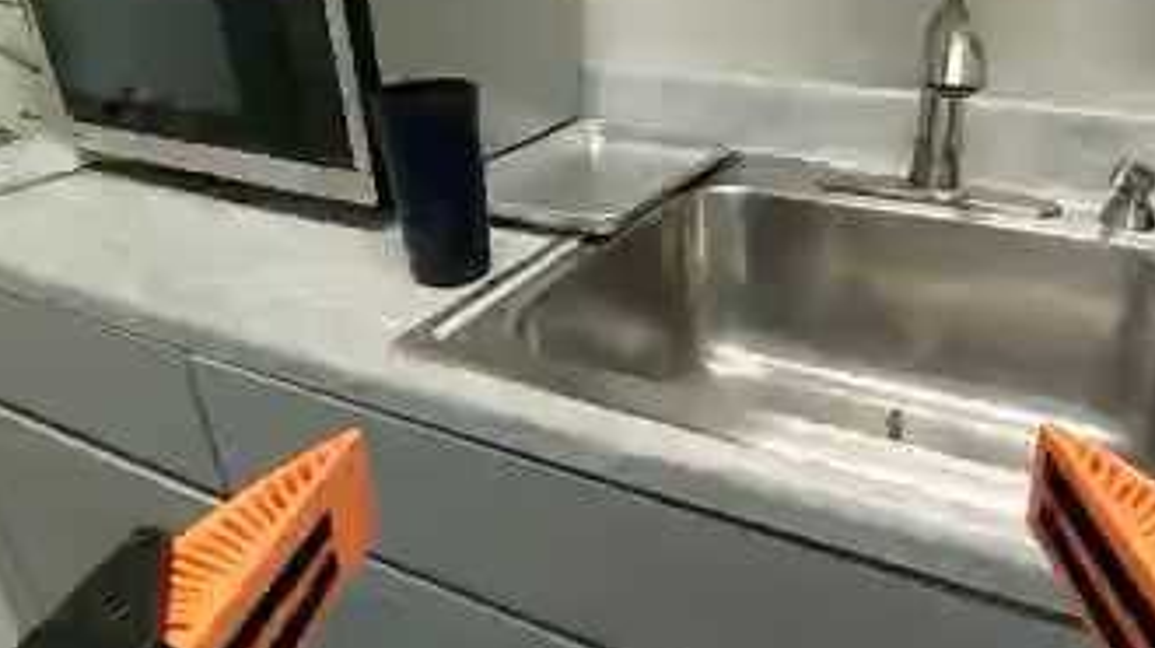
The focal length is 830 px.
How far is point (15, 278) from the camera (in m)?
0.736
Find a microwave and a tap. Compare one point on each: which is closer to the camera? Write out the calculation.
Microwave: pixel (222, 26), depth ≈ 76.4 cm
Tap: pixel (953, 50), depth ≈ 63.7 cm
Depths: 63.7 < 76.4
Closer to the camera: tap
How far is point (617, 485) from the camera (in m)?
0.517
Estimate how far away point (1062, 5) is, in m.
0.837
